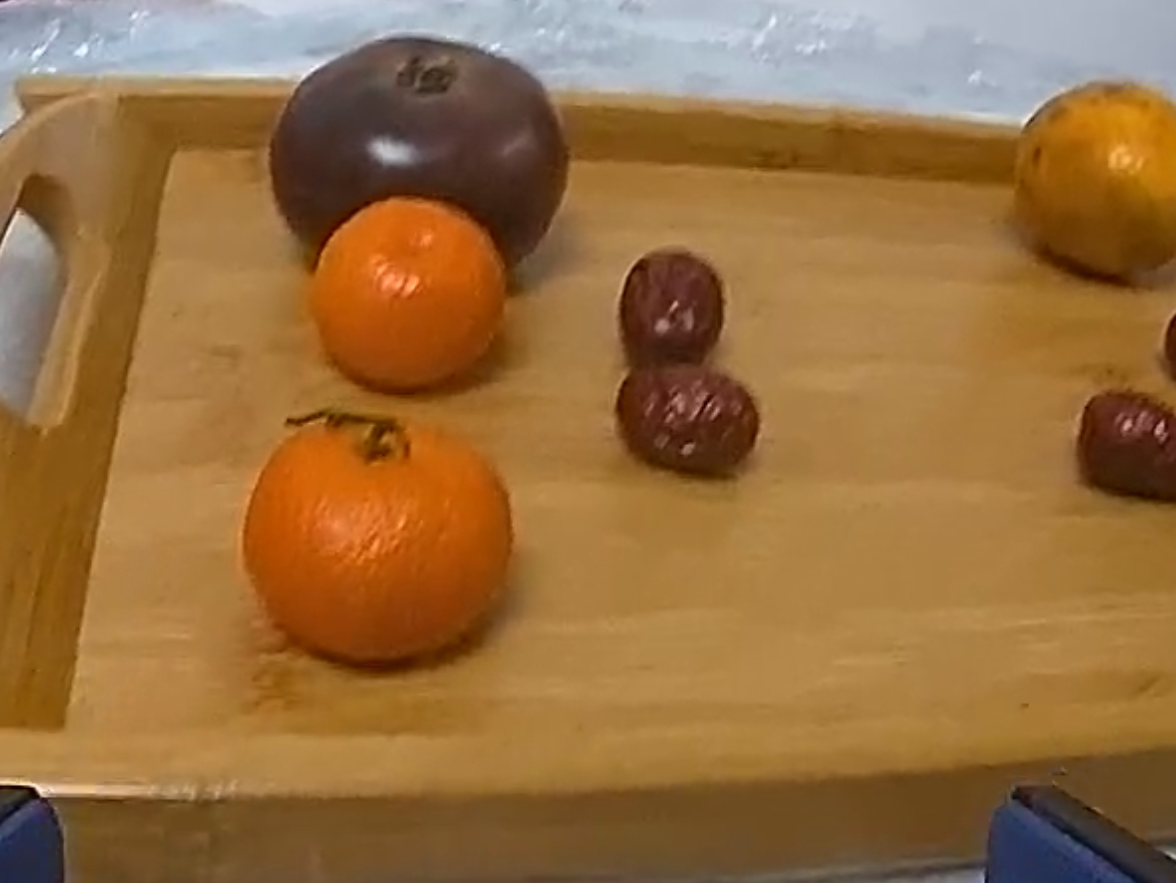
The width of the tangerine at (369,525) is 0.04 m.
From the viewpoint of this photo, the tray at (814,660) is 0.23 m away.
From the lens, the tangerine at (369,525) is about 0.21 m away.
